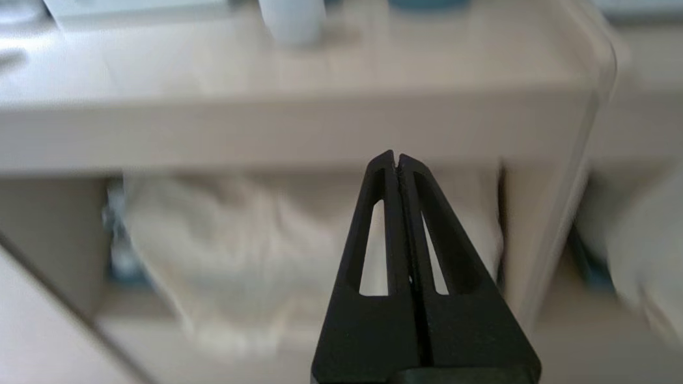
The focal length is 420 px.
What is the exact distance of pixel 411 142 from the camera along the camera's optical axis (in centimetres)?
46.6

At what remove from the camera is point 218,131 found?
48.1 centimetres

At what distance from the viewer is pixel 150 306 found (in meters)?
0.86

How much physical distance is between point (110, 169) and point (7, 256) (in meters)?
0.30

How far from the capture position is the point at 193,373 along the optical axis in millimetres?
980

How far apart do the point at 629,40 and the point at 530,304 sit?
0.41 meters

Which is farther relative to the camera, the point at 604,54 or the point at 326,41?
the point at 326,41

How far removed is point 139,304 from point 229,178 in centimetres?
33.1

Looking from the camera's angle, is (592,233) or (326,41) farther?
(592,233)

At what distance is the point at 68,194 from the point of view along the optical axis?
0.80m

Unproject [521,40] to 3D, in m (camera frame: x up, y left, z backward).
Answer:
(0.173, -0.206, -0.469)

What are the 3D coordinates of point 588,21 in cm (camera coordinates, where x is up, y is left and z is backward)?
(17.7, -25.6, -42.2)

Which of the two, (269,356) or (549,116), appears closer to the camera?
(549,116)

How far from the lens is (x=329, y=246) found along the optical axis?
0.74 meters

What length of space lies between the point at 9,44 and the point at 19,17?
2.64 inches

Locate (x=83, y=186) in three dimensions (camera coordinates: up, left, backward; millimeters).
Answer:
(11, 495, -832)

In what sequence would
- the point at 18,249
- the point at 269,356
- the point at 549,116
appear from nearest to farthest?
1. the point at 549,116
2. the point at 18,249
3. the point at 269,356

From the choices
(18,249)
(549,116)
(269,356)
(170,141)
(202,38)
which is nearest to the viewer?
(549,116)

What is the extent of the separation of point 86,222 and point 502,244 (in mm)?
788

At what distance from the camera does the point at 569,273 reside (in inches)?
31.32

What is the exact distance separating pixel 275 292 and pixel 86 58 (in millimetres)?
489

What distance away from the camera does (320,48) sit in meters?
0.51

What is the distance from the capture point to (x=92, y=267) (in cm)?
85.8
